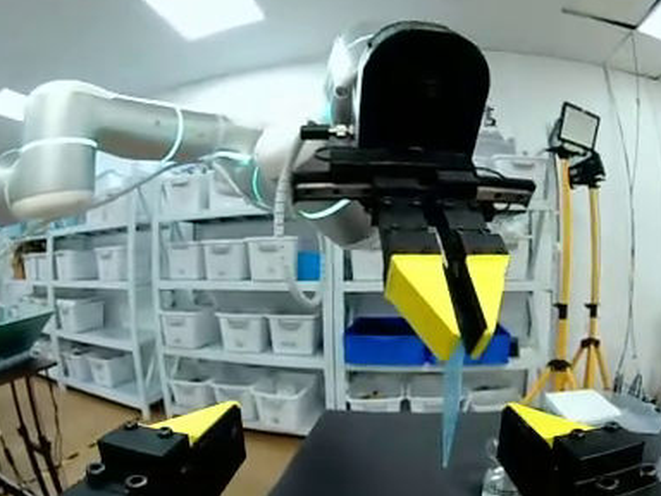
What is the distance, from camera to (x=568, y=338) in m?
1.975

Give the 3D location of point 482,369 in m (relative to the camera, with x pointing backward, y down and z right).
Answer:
(-1.656, 0.612, 0.768)

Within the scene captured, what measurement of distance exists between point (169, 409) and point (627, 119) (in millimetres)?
3911

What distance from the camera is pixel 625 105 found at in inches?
76.27

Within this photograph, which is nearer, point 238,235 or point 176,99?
point 238,235

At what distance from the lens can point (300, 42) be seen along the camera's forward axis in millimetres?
2319

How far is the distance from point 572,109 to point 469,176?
5.518 feet

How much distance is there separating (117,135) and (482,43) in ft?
8.372

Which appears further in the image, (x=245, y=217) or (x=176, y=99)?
(x=176, y=99)

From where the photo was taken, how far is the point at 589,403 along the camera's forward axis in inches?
17.32

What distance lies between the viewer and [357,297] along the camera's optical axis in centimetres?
240.3

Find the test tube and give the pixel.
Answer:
(450, 403)

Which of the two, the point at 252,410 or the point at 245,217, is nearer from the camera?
the point at 252,410

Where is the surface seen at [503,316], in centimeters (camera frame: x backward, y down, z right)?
(-212.7, 42.8, 111.2)

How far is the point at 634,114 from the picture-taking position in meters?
1.916

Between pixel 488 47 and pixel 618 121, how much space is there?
113.4cm

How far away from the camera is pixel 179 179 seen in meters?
2.150

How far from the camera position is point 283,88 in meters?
2.569
